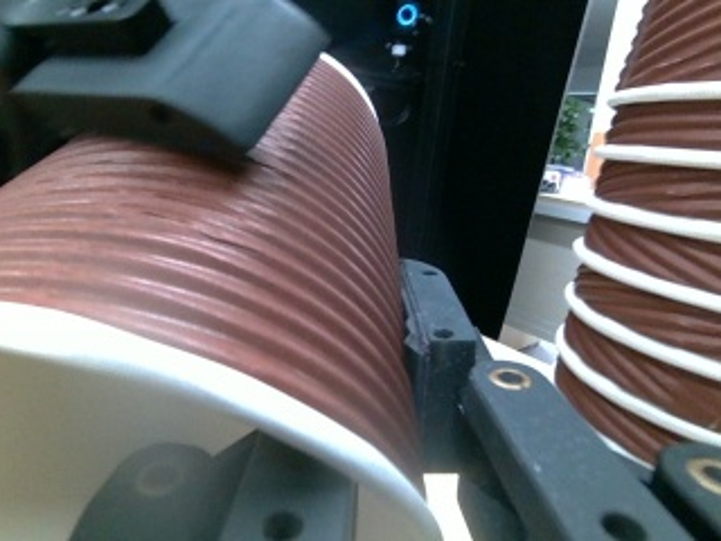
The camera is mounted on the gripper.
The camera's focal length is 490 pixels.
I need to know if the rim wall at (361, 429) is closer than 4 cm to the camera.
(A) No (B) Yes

A

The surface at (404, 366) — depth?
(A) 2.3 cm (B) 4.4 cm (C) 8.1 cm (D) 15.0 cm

C

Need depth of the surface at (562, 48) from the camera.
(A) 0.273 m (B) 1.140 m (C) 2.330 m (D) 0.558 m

B

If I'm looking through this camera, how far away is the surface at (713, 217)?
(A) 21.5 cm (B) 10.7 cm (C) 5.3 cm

B

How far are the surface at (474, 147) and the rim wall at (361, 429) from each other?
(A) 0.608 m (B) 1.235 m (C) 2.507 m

B

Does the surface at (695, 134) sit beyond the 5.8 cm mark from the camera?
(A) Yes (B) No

A

